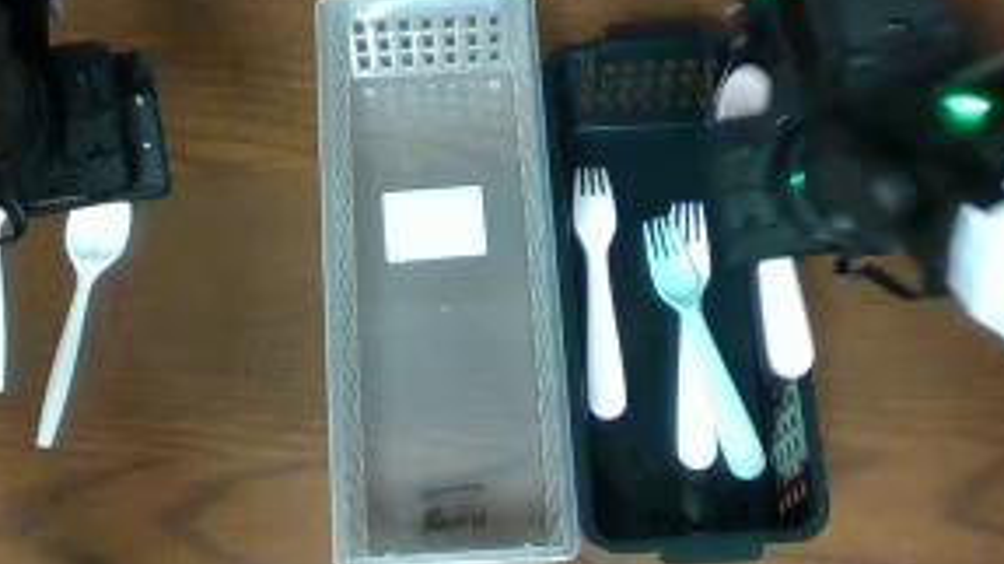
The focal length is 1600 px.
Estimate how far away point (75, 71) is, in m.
0.682
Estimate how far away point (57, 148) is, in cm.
67.3
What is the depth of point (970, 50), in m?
0.602
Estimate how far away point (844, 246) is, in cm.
72.3
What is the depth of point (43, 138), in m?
0.652
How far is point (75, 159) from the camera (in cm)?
67.7
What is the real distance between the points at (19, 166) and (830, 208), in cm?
33.7
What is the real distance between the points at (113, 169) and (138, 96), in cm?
4.2
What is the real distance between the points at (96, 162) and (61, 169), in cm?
1.5
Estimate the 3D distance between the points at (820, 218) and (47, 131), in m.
0.326
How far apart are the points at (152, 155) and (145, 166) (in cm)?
0.5
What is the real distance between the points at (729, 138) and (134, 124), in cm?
26.4
